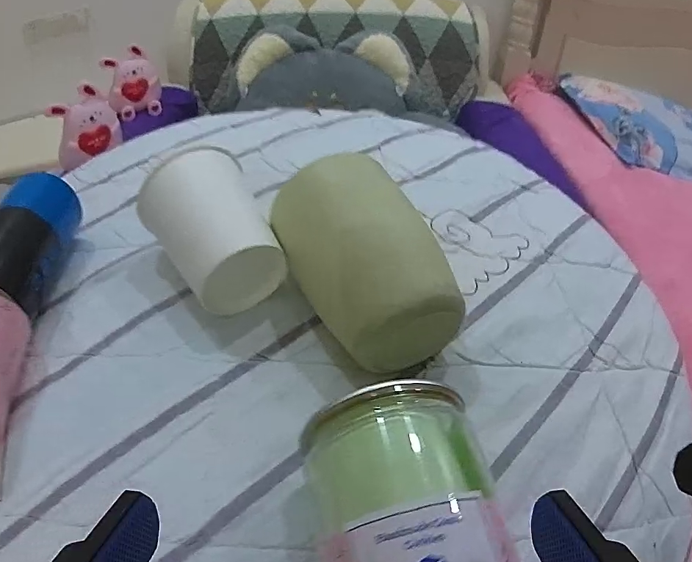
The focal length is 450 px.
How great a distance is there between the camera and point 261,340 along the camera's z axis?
242 mm

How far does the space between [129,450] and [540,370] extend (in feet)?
0.723

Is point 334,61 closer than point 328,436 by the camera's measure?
No

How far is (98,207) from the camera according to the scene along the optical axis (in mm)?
335

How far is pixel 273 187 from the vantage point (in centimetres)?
35.5

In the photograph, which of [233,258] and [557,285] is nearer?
[233,258]

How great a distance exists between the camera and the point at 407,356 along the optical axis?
220 millimetres

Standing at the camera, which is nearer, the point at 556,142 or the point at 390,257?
the point at 390,257

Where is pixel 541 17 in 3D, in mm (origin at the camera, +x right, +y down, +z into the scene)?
(518, -746, 1002)

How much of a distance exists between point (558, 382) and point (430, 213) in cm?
16.3

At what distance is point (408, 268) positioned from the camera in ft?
0.663

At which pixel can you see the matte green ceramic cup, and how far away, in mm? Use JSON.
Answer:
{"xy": [367, 271], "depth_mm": 203}

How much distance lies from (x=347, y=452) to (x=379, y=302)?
7.4cm

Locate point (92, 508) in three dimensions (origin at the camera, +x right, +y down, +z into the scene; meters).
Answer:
(-0.116, 0.097, 0.161)

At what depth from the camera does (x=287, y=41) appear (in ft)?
2.862

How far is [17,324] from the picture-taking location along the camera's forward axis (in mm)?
199

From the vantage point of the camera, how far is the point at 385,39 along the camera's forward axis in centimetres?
88.9

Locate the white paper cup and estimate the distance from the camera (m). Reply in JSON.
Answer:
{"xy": [213, 238], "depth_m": 0.227}

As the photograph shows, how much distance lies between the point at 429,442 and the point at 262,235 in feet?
0.464
